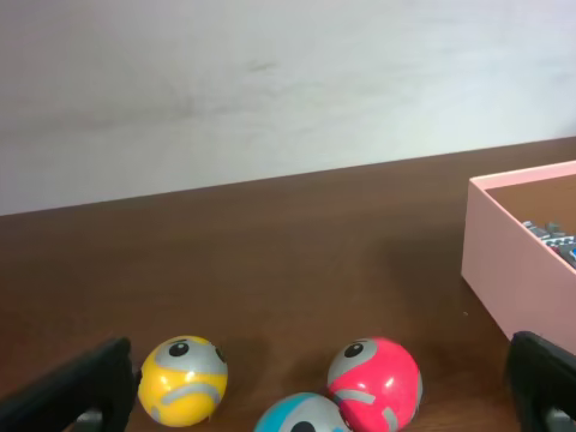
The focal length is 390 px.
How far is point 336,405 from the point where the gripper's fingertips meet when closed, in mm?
162

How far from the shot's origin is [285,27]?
1.751ft

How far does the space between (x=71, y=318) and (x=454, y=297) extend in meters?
0.37

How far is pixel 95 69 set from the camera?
563 millimetres

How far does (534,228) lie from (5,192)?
73.3 cm

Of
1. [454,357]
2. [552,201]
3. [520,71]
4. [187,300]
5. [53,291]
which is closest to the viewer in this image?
[454,357]

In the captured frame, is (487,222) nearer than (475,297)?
Yes

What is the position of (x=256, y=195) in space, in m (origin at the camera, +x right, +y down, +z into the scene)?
(-0.046, -0.031, 0.587)

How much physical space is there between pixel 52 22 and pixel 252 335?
492 millimetres

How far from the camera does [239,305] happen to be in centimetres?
38.0

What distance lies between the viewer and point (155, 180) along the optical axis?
2.098 ft

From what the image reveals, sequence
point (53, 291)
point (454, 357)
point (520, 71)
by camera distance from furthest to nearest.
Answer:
1. point (520, 71)
2. point (53, 291)
3. point (454, 357)

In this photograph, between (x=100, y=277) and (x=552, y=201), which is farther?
(x=100, y=277)

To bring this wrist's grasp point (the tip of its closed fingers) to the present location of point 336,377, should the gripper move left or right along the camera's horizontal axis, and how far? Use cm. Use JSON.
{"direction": "right", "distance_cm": 2.1}

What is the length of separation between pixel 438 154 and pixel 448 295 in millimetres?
342

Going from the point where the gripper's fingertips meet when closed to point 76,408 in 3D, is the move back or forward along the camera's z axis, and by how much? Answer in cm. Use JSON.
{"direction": "back", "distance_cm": 1.8}

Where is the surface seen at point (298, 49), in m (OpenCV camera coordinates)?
(0.015, -0.233, 0.547)

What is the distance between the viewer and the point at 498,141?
1.987 feet

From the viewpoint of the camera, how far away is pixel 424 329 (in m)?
0.31

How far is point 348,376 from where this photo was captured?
22.7 cm

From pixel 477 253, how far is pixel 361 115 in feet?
1.07

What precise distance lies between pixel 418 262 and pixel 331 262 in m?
0.09

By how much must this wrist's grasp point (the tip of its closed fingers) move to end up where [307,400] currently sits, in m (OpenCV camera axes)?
(0.003, 0.067, 0.117)

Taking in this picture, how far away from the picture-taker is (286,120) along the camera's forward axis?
59.3 centimetres

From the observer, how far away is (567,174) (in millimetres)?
309

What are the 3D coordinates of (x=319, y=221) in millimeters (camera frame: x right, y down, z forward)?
(41, 7, 491)
